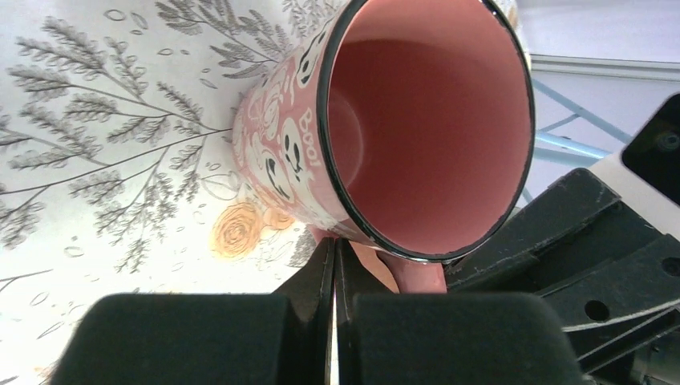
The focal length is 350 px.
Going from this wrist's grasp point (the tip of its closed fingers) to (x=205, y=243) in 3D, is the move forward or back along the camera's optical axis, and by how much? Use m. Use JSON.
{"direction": "forward", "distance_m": 0.043}

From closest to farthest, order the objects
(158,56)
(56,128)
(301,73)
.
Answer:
(301,73), (56,128), (158,56)

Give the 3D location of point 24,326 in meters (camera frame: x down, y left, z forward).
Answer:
(0.051, 0.124, 0.134)

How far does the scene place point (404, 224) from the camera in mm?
138

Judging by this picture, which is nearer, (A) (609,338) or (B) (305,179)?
(B) (305,179)

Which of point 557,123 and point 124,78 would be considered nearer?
point 124,78

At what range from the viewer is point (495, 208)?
0.120 metres

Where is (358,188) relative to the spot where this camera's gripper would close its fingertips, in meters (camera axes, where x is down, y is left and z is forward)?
(-0.023, -0.012, 0.040)

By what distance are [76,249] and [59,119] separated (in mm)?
53

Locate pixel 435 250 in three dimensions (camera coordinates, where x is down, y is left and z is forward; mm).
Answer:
(18, -30, 112)

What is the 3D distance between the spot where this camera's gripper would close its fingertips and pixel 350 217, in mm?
57

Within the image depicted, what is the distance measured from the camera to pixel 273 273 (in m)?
0.249

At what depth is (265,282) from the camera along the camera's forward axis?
0.801ft

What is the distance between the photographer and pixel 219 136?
18.0 centimetres

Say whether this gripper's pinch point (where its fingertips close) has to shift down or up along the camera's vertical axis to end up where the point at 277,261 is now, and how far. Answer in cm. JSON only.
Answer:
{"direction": "down", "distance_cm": 2.8}

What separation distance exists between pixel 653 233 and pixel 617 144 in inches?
19.01

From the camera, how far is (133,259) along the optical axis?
0.161 metres

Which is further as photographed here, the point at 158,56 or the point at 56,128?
the point at 158,56

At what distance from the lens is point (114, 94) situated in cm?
13.5

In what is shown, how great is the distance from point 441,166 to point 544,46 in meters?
0.759

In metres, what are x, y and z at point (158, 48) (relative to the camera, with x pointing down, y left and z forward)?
(-0.062, 0.077, 0.144)

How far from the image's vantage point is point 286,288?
8.8 cm

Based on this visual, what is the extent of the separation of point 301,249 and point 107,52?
0.179 meters

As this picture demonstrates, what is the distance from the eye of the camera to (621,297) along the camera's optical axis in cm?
12.5

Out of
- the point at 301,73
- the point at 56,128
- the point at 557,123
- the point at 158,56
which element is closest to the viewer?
the point at 301,73

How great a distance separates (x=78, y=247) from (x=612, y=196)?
0.738 ft

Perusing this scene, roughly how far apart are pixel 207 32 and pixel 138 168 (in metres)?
0.070
